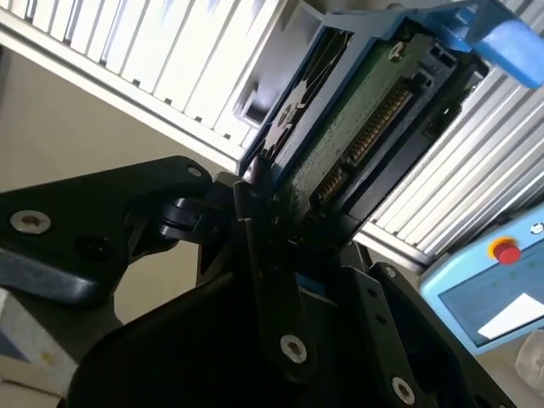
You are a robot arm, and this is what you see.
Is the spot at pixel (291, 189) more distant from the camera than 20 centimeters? No
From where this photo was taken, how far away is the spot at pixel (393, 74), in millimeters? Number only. 97
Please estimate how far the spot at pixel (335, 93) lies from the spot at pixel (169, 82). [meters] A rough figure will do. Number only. 0.32
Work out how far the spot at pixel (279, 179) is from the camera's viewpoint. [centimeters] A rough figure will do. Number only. 13
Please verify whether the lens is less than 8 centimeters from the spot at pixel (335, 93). No
